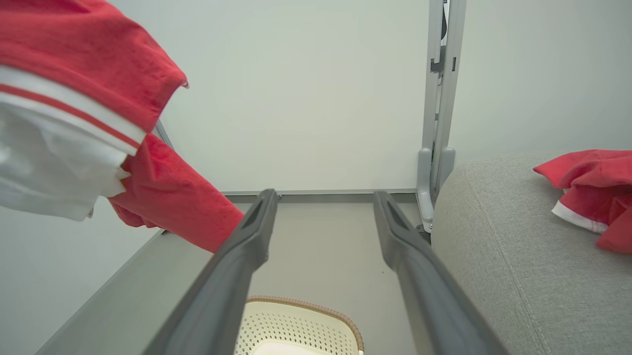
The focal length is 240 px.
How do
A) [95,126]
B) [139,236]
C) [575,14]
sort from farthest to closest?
[139,236] → [575,14] → [95,126]

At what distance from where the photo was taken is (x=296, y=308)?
0.495 m

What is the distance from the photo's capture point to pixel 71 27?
0.376 ft

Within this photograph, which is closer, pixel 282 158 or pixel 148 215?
pixel 148 215

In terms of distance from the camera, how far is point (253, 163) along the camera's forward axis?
95.8 cm

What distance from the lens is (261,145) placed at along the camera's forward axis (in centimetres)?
90.5

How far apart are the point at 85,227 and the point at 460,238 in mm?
939

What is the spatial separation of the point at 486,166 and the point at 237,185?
878 millimetres

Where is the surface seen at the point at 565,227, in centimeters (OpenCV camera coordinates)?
(32.0, 6.6, 29.7)

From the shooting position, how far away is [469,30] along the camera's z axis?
0.598 meters

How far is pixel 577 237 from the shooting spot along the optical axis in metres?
0.280

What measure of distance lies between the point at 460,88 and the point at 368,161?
347 mm

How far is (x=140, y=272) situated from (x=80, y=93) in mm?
967

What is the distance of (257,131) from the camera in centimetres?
87.6

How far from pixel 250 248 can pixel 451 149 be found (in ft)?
2.681

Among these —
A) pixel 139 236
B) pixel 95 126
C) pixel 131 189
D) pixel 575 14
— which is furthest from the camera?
pixel 139 236

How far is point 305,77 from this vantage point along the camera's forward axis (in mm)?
742

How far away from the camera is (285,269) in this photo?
756mm

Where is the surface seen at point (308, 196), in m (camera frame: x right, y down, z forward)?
(-0.031, 0.090, 1.071)

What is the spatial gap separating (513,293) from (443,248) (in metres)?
0.194

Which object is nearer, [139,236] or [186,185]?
[186,185]

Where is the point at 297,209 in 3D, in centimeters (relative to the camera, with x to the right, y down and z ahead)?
(-7.1, 13.8, 100.2)

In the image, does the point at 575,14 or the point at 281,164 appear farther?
the point at 281,164
